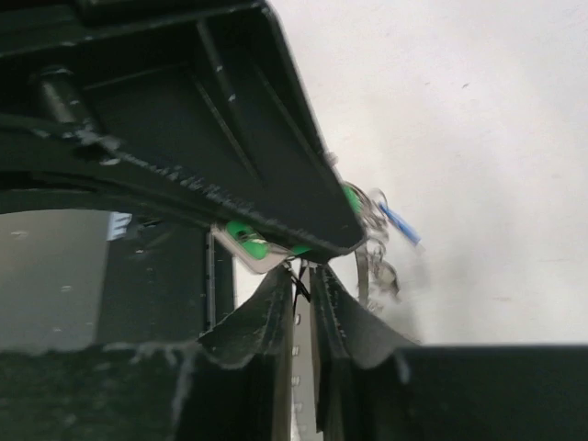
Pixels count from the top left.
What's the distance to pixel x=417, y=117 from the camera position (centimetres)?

41.5

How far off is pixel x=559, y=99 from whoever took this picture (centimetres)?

36.9

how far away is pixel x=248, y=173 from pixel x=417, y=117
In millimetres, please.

348

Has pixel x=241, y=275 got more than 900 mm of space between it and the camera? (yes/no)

No.

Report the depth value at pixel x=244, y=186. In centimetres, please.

11.1

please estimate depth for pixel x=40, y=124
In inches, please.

3.2

